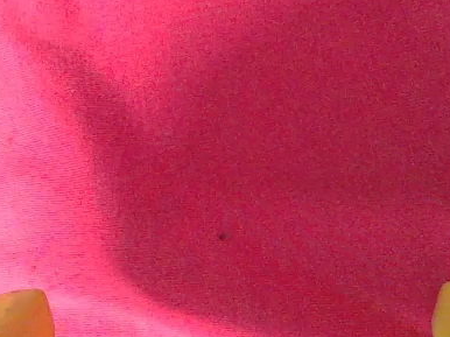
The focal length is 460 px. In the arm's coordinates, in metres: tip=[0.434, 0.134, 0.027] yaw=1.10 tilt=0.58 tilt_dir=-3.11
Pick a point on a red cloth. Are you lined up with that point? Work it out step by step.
Red cloth: pixel (232, 103)
Spot straight below the gripper: (260, 293)
Gap right in the image ≈ -0.006 m
Gap up in the image ≈ 0.044 m
Image right, in the arm's axes = (cos(yaw), sin(yaw)) = (cos(1.10), sin(1.10)) = (0.454, 0.891)
Image up, in the arm's axes = (-sin(yaw), cos(yaw)) = (-0.891, 0.454)
Move = gap right × image right + gap up × image up = -0.006 × (0.454, 0.891) + 0.044 × (-0.891, 0.454) = (-0.042, 0.015) m
New position = tip + move = (0.434, 0.134) + (-0.042, 0.015) = (0.392, 0.149) m
Length of the move = √((-0.042)² + 0.015²) = 0.045 m
Lined up (within 0.02 m)? 0.045 ≥ 0.02, so no
